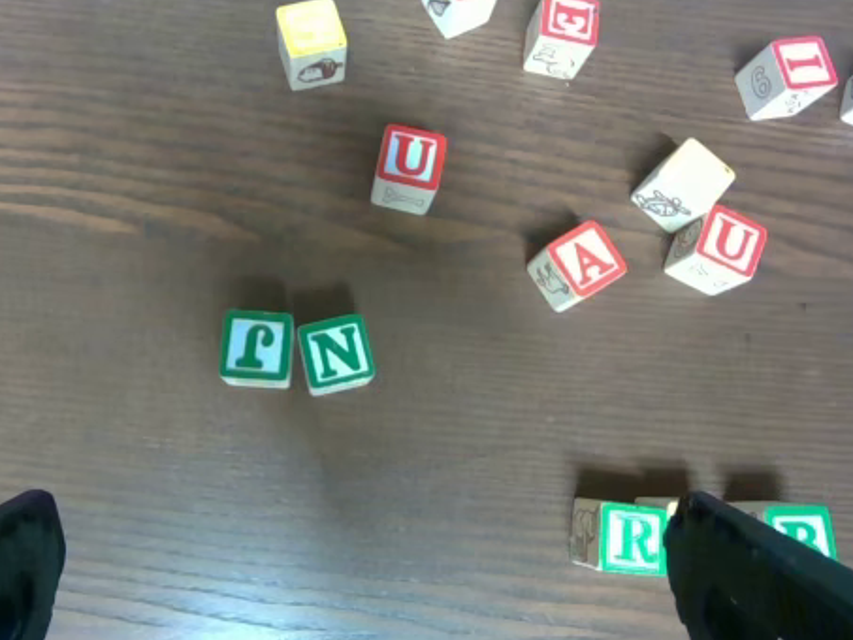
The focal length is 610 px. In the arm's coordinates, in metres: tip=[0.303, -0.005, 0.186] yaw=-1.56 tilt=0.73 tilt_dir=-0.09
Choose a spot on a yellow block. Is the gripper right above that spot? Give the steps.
Yellow block: at (309, 21)
Going straight down, the gripper lands at: (318, 494)
Error right in the picture ~ -0.011 m
Error up in the picture ~ 0.228 m
Picture right, in the arm's axes = (cos(yaw), sin(yaw)) = (cos(-1.56), sin(-1.56)) = (0.011, -1.000)
Picture up, in the arm's axes = (-sin(yaw), cos(yaw)) = (1.000, 0.011)
Move = error right * picture right + error up * picture up = -0.011 * (0.011, -1.000) + 0.228 * (1.000, 0.011) = (0.228, 0.014) m
New position = tip + move = (0.303, -0.005) + (0.228, 0.014) = (0.531, 0.009) m
Length of the move = sqrt(0.228**2 + 0.014**2) = 0.228 m
Lined up (within 0.02 m)? 0.228 >= 0.02, so no
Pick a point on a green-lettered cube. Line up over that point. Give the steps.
Green-lettered cube: at (255, 345)
Going straight down, the gripper lands at: (318, 494)
Error right in the picture ~ -0.029 m
Error up in the picture ~ 0.063 m
Picture right, in the arm's axes = (cos(yaw), sin(yaw)) = (cos(-1.56), sin(-1.56)) = (0.011, -1.000)
Picture up, in the arm's axes = (-sin(yaw), cos(yaw)) = (1.000, 0.011)
Move = error right * picture right + error up * picture up = -0.029 * (0.011, -1.000) + 0.063 * (1.000, 0.011) = (0.063, 0.030) m
New position = tip + move = (0.303, -0.005) + (0.063, 0.030) = (0.366, 0.025) m
Length of the move = sqrt(0.063**2 + 0.030**2) = 0.070 m
Lined up before moving (within 0.02 m)? 0.070 >= 0.02, so no
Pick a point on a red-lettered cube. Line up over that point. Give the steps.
Red-lettered cube: at (577, 264)
Going straight down, the gripper lands at: (318, 494)
Error right in the picture ~ 0.117 m
Error up in the picture ~ 0.105 m
Picture right, in the arm's axes = (cos(yaw), sin(yaw)) = (cos(-1.56), sin(-1.56)) = (0.011, -1.000)
Picture up, in the arm's axes = (-sin(yaw), cos(yaw)) = (1.000, 0.011)
Move = error right * picture right + error up * picture up = 0.117 * (0.011, -1.000) + 0.105 * (1.000, 0.011) = (0.106, -0.116) m
New position = tip + move = (0.303, -0.005) + (0.106, -0.116) = (0.409, -0.121) m
Length of the move = sqrt(0.106**2 + (-0.116)**2) = 0.157 m
Lined up before moving (within 0.02 m)? 0.157 >= 0.02, so no
